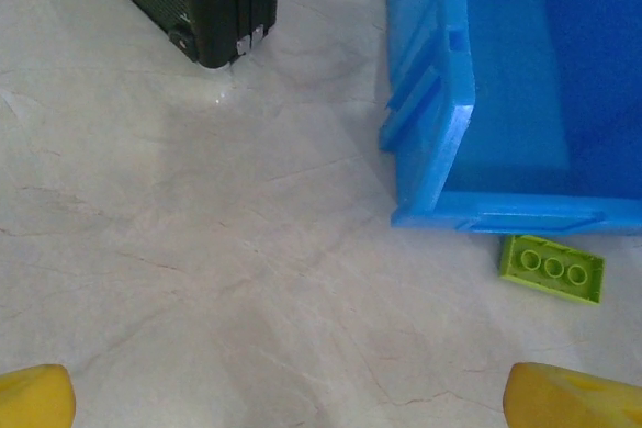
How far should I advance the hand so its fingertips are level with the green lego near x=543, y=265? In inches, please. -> 6.6 inches.
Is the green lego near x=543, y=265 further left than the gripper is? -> No.
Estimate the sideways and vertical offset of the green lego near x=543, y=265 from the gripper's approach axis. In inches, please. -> Right 6.6 inches; down 2.8 inches.
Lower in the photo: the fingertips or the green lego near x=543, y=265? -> The fingertips.
